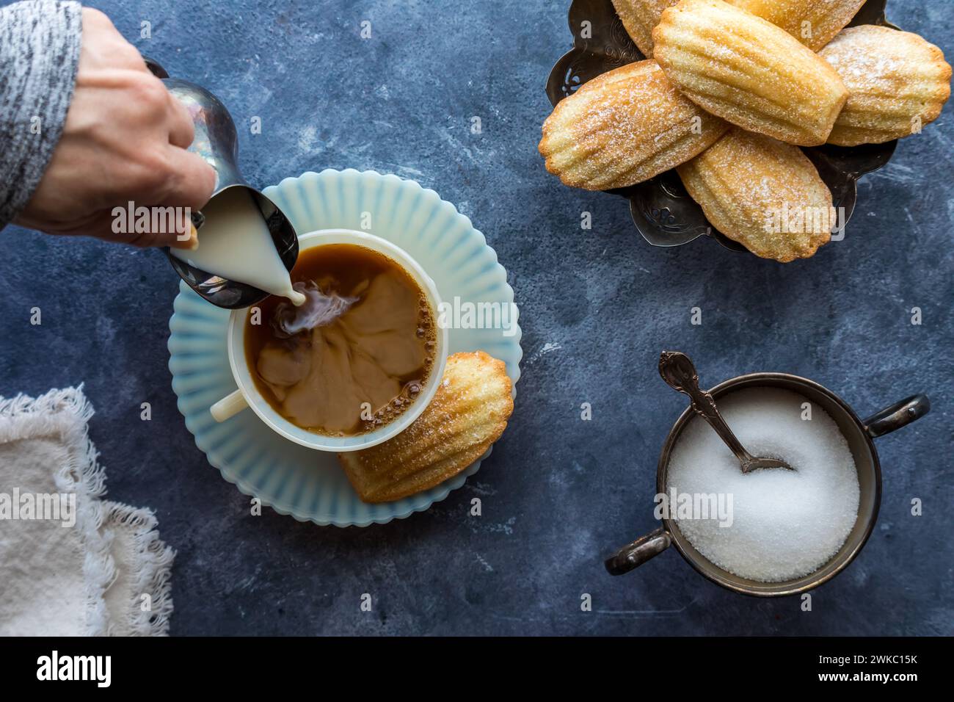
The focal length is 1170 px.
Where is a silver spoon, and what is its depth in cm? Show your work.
Pixel: (707, 408)
Opposite edges: (661, 353), (790, 470)
Span in pixels = √((790 - 661)² + (470 - 353)²) = 174 px
Physical span ≈ 7.2 cm
Depth = focal length · physical span / span in pixels = 1170 · 7.2 / 174 = 48.4 cm
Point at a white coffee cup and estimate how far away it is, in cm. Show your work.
Pixel: (287, 426)
Opposite edges: (216, 420), (425, 273)
Span in pixels = √((425 - 216)² + (420 - 273)²) = 256 px
Physical span ≈ 10.0 cm
Depth = focal length · physical span / span in pixels = 1170 · 10.0 / 256 = 45.7 cm
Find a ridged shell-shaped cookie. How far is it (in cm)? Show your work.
Pixel: (625, 129)
Opposite edges: (539, 146), (721, 120)
Span in pixels = √((721 - 539)² + (146 - 120)²) = 184 px
Physical span ≈ 7.6 cm
Depth = focal length · physical span / span in pixels = 1170 · 7.6 / 184 = 48.3 cm
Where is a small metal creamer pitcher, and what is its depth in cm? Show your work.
Pixel: (227, 177)
Opposite edges: (197, 85), (250, 305)
Span in pixels = √((250 - 197)² + (305 - 85)²) = 226 px
Physical span ≈ 8.9 cm
Depth = focal length · physical span / span in pixels = 1170 · 8.9 / 226 = 46.1 cm
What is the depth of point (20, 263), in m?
0.52
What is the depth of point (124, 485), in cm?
51.8
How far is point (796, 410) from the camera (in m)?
0.49
